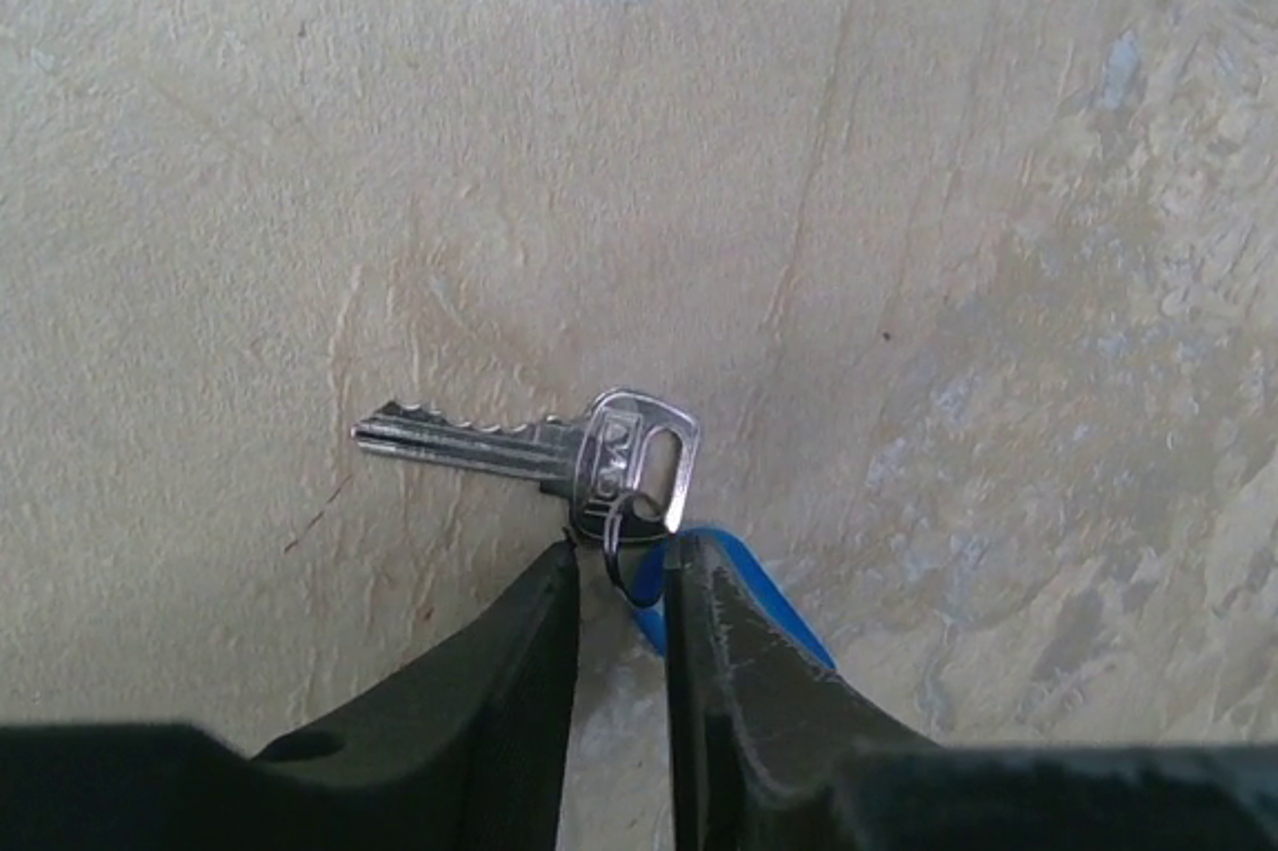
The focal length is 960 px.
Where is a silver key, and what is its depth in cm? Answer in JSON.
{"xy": [581, 456], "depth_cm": 15.0}
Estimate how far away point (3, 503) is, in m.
0.120
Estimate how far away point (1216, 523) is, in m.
0.213
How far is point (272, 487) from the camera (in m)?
0.133
